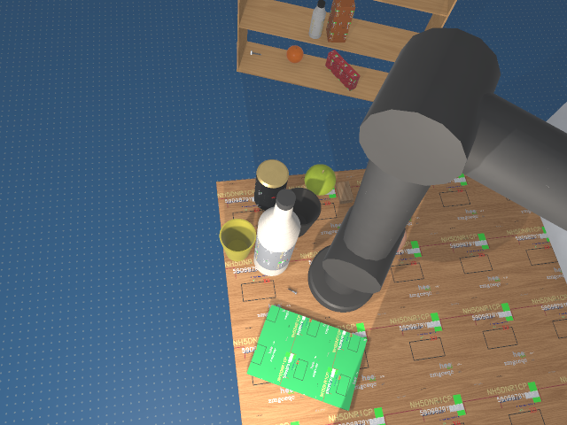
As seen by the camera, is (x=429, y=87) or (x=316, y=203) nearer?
(x=429, y=87)

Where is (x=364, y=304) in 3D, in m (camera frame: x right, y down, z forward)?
(0.168, 0.190, 0.979)

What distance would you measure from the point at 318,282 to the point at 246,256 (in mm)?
159

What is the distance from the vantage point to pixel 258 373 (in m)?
0.90

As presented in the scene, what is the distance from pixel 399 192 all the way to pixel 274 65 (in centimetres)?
176.5

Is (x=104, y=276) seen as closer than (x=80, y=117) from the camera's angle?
Yes

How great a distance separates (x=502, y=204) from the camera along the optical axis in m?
1.13

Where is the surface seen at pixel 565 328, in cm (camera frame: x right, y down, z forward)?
(60.4, 24.9, 101.4)

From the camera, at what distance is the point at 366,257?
0.76 m

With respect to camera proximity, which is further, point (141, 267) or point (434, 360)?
point (141, 267)

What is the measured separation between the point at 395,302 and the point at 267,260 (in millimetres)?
298

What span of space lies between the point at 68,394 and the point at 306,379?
1.03 metres

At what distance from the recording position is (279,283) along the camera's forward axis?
39.01 inches

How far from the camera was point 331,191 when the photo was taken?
43.03 inches

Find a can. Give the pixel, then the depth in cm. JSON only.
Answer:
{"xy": [269, 182], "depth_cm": 94.8}

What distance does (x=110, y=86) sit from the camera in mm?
2063

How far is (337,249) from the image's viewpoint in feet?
2.58

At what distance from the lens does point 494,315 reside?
3.313 ft

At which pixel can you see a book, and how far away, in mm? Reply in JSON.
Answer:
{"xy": [308, 357], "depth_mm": 925}
